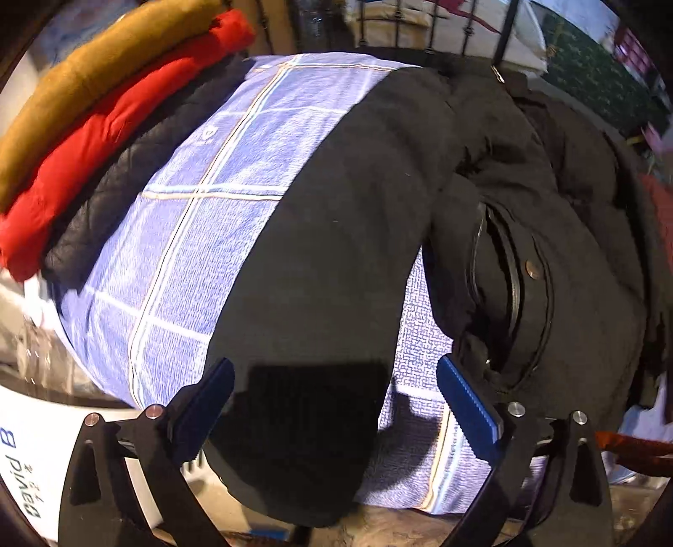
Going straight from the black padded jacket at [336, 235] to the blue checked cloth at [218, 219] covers 0.139 m.
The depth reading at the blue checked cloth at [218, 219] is 0.231 m.
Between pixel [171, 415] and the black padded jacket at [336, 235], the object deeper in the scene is the black padded jacket at [336, 235].
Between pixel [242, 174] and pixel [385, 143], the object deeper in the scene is pixel [242, 174].
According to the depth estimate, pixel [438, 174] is 0.173 m from the camera.
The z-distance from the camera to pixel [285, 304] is 0.149 m.
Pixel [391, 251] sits 0.165 m from the camera.
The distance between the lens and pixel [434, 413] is 0.163 m.
